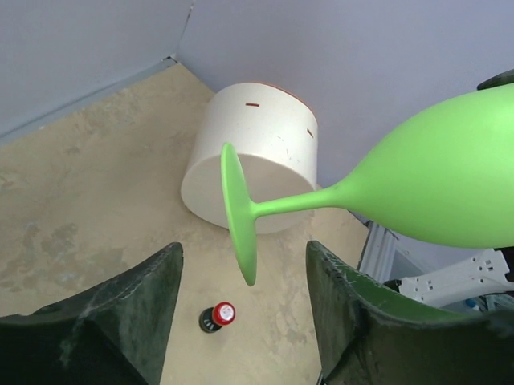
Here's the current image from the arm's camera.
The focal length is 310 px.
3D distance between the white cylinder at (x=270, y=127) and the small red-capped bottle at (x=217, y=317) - 12.1in
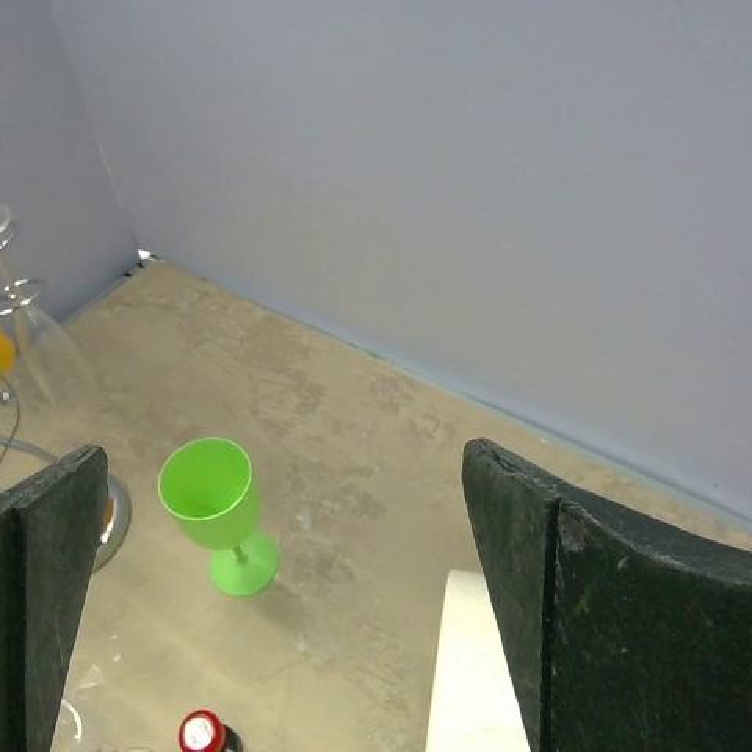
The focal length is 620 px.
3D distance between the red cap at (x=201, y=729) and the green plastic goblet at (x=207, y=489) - 7.9in
